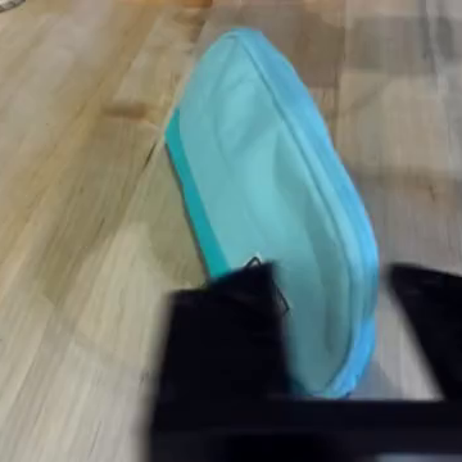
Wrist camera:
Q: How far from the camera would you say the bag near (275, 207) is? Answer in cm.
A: 23.3 centimetres
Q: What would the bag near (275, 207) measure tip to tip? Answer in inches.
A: 8.1 inches
